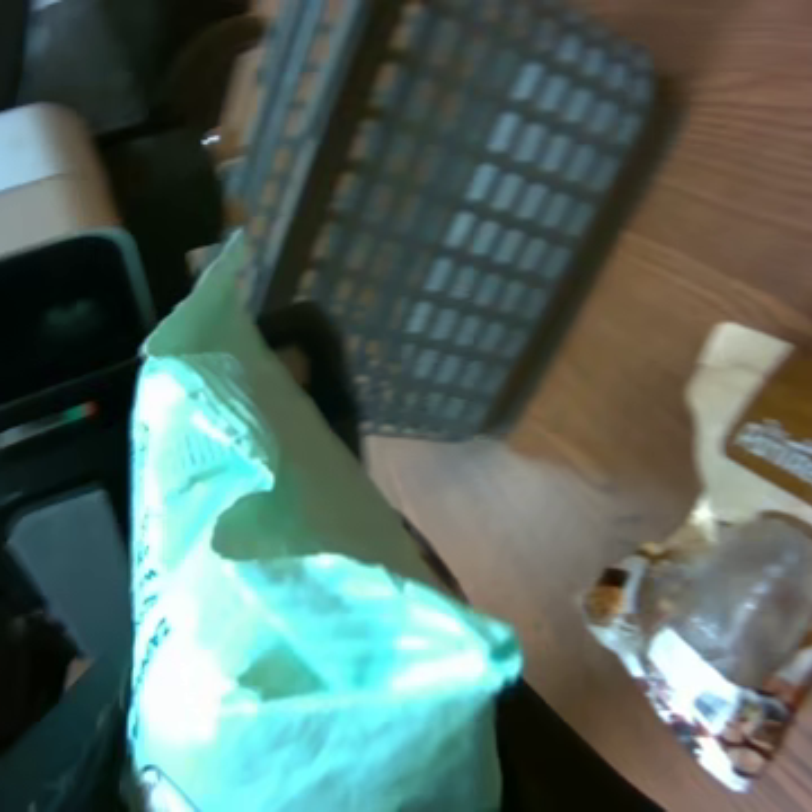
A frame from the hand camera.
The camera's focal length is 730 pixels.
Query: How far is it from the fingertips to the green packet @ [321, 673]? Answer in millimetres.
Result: 34 mm
